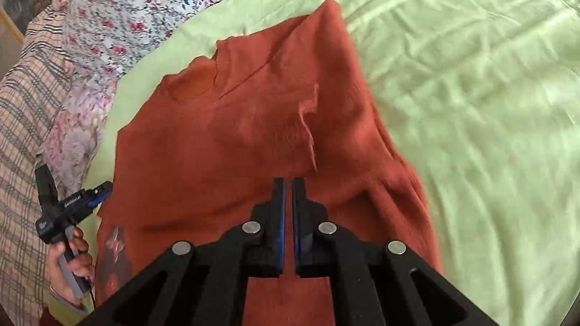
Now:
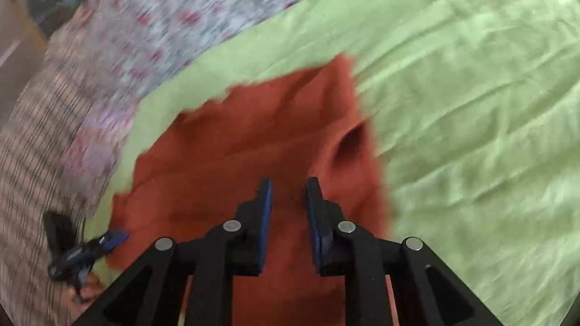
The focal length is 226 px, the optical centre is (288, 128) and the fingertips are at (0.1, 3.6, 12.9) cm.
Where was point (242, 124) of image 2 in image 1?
[232, 75]
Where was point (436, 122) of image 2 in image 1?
[425, 45]
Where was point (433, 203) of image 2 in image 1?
[436, 106]
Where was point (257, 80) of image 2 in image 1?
[246, 35]
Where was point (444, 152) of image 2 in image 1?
[438, 66]
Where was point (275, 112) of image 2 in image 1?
[267, 58]
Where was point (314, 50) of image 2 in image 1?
[302, 2]
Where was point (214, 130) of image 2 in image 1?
[203, 85]
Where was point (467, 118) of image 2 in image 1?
[454, 41]
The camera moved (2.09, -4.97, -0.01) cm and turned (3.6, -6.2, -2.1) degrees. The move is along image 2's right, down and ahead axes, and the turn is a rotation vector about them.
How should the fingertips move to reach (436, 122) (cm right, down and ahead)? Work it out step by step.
Match in image 1: (425, 45)
Lens distortion: too large to triangulate
Depth: about 14.2 cm
Right of the camera: about 11.0 cm
Down from the camera: about -0.4 cm
From the fingertips = (right, down, depth) - fingertips = (11.0, -0.4, 14.2) - (0.1, 3.6, 12.9) = (10.9, -4.0, 1.3) cm
Between the fingers? no
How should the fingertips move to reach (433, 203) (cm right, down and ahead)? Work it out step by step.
Match in image 1: (436, 106)
Lens distortion: too large to triangulate
Depth: about 11.4 cm
Right of the camera: about 9.1 cm
Down from the camera: about 4.7 cm
From the fingertips = (right, down, depth) - fingertips = (9.1, 4.7, 11.4) - (0.1, 3.6, 12.9) = (9.0, 1.1, -1.5) cm
Between the fingers? no
